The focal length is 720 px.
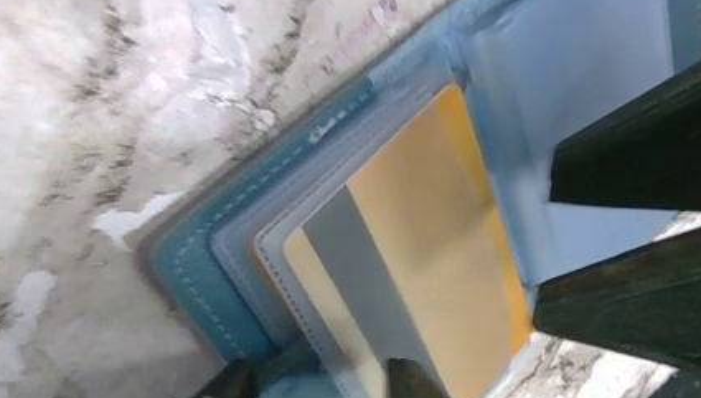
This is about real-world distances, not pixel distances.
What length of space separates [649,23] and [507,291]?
76 mm

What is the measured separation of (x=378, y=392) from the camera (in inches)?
6.31

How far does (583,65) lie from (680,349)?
0.074 meters

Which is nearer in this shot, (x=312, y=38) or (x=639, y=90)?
(x=312, y=38)

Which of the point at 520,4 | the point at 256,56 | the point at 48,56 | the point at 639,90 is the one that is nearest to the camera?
the point at 48,56

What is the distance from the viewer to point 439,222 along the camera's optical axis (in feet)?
0.526

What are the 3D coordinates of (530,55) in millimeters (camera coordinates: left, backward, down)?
(-41, -166, -32)

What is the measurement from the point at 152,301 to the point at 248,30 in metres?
0.055

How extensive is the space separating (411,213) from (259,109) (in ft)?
0.127

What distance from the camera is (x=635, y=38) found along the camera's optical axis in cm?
18.4

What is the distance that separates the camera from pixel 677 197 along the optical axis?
16.2cm

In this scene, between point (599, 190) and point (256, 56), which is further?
point (599, 190)

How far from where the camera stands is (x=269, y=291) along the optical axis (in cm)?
14.2

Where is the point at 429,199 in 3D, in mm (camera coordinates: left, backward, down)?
(-17, -156, 0)

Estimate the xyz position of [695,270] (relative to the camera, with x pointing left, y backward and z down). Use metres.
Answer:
(-0.058, -0.118, 0.012)

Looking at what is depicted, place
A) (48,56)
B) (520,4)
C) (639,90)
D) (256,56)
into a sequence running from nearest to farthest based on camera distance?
1. (48,56)
2. (256,56)
3. (520,4)
4. (639,90)

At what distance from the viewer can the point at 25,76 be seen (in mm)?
115

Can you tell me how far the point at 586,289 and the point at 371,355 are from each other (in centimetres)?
4.9

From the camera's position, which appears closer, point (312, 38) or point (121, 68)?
point (121, 68)

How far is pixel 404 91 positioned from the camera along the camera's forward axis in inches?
5.95

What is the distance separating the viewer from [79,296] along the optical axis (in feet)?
0.426

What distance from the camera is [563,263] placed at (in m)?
0.201

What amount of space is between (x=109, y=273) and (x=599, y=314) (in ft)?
0.303
